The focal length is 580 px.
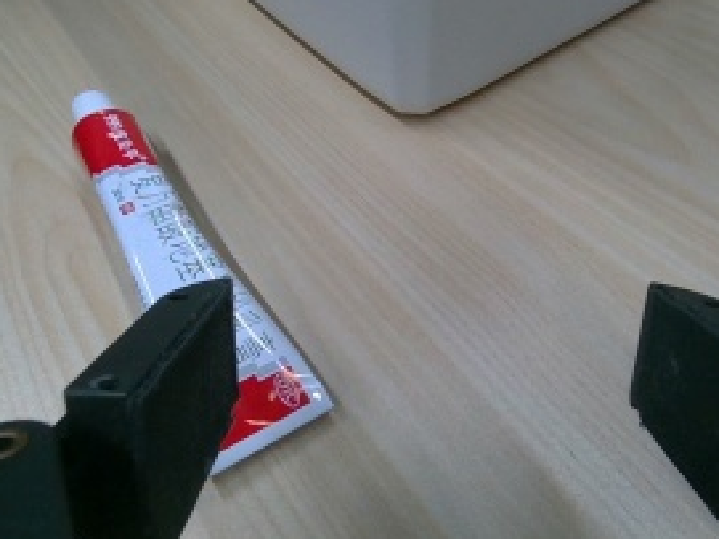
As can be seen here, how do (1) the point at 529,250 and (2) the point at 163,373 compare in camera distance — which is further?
(1) the point at 529,250

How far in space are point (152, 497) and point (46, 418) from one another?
91 millimetres

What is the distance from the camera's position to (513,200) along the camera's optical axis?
0.568 ft

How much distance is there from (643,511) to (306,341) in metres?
0.087

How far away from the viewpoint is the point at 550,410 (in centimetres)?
13.4

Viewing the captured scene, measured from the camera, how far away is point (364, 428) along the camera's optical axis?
0.136 metres

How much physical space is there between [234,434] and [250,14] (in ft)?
0.603

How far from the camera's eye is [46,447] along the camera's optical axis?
2.45 inches

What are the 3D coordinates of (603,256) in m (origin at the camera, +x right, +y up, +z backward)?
(0.068, 0.004, -0.159)

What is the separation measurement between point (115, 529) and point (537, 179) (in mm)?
150

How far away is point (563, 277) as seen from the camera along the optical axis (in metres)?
0.156

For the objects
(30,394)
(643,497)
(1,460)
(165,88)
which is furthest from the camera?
(165,88)

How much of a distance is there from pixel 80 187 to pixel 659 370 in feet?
0.580

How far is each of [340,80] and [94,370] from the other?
167 mm

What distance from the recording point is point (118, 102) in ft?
0.706

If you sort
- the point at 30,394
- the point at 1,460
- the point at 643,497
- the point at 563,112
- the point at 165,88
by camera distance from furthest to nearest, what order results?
1. the point at 165,88
2. the point at 563,112
3. the point at 30,394
4. the point at 643,497
5. the point at 1,460

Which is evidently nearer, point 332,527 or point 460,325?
point 332,527

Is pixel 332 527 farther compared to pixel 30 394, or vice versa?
pixel 30 394

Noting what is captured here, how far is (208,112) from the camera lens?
0.208m

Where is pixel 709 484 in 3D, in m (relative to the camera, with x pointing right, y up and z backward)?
(0.048, -0.029, -0.076)

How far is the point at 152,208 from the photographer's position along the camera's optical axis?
15.7cm

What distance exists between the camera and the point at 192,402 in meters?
0.079

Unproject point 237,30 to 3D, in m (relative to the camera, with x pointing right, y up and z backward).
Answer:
(-0.050, 0.098, -0.237)
